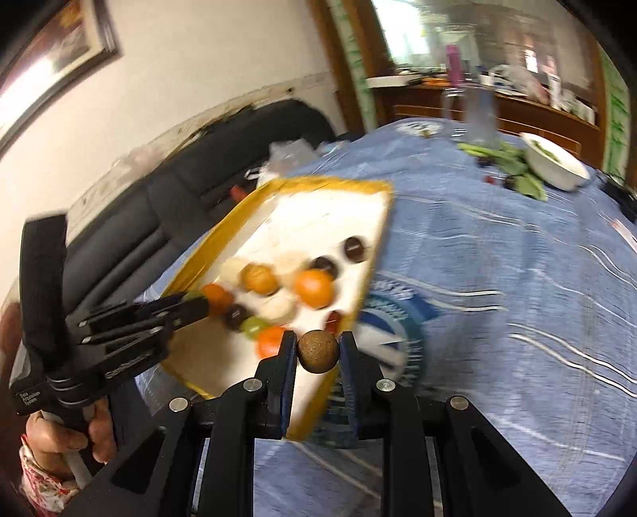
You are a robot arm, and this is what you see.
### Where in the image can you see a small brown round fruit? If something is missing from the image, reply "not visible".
(317, 351)

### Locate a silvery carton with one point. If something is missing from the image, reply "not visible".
not visible

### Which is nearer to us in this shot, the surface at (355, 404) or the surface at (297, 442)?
The surface at (355, 404).

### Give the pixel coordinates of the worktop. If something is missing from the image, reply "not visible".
(498, 278)

